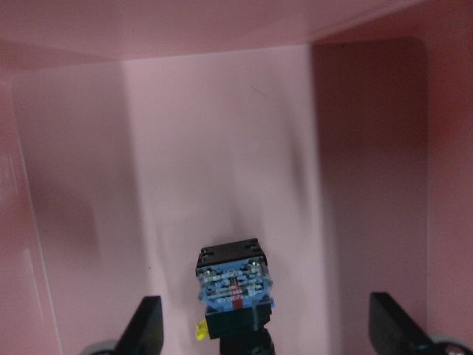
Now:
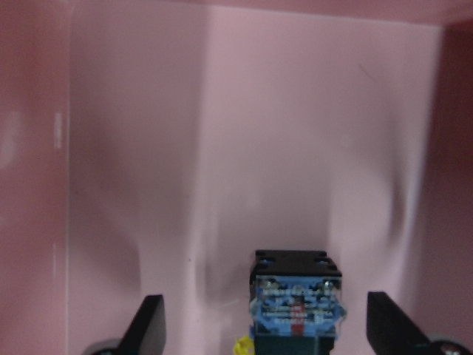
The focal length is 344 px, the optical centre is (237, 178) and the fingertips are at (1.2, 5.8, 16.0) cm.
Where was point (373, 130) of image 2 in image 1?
[273, 135]
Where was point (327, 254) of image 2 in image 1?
[257, 240]
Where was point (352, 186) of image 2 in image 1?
[266, 183]
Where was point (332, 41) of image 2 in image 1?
[226, 71]
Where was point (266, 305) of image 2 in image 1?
[209, 290]
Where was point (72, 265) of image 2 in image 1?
[51, 282]
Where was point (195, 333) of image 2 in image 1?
[167, 327]
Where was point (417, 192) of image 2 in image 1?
[316, 177]
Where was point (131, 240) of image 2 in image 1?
[97, 257]
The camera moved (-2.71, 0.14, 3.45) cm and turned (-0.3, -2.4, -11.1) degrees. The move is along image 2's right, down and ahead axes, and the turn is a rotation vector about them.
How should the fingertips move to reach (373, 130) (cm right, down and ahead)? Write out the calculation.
Same point in image 1: (273, 135)
Lens distortion: small
With the camera's turn undone = (273, 135) rotated by (0.3, 2.4, 11.1) degrees = (295, 142)
Parallax in x = 295 − 373 = -78 px
Pixels from centre = 295 − 237 = 58 px
Depth = (focal length × move right − pixels from centre × move ahead) ÷ parallax = (344 × (-2.71) − 58 × 3.45) ÷ (-78) = (-932.24 − 200.1) ÷ (-78) = -1132.34 ÷ (-78) = 14.5 cm
Right of the camera = (x − centre x) × depth ÷ focal length = (373 − 237) × 14.5 ÷ 344 = 5.7 cm
Down from the camera = (y − centre y) × depth ÷ focal length = (130 − 178) × 14.5 ÷ 344 = -2.0 cm
From the fingertips = (right, down, depth) − fingertips = (5.7, -2.0, 14.5) − (1.2, 5.8, 16.0) = (4.5, -7.8, -1.5) cm
Between the fingers? no
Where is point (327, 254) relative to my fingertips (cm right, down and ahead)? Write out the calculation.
Same point in image 1: (257, 240)
Lens distortion: small
With the camera's turn undone = (257, 240) rotated by (0.3, 2.4, 11.1) degrees = (259, 242)
Parallax in x = 259 − 327 = -68 px
Pixels from centre = 259 − 237 = 22 px
Depth = (focal length × move right − pixels from centre × move ahead) ÷ parallax = (344 × (-2.71) − 22 × 3.45) ÷ (-68) = (-932.24 − 75.9) ÷ (-68) = -1008.14 ÷ (-68) = 14.8 cm
Right of the camera = (x − centre x) × depth ÷ focal length = (327 − 237) × 14.8 ÷ 344 = 3.9 cm
Down from the camera = (y − centre y) × depth ÷ focal length = (254 − 178) × 14.8 ÷ 344 = 3.3 cm
From the fingertips = (right, down, depth) − fingertips = (3.9, 3.3, 14.8) − (1.2, 5.8, 16.0) = (2.7, -2.5, -1.2) cm
Between the fingers? no
